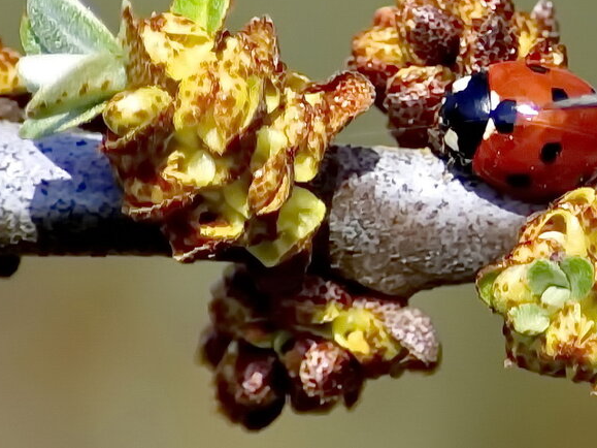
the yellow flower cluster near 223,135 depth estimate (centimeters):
7.6
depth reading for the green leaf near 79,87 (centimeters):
7.5
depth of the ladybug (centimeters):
8.4
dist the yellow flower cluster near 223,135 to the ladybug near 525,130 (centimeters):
1.4
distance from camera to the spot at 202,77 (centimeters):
7.6
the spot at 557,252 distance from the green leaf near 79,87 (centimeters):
1.9
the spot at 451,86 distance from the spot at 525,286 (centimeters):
1.5
